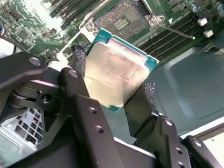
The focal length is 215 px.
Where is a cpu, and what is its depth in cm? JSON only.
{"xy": [119, 70], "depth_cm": 14.1}
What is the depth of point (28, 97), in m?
0.10
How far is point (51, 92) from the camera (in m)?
0.10
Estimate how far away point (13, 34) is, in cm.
30.9
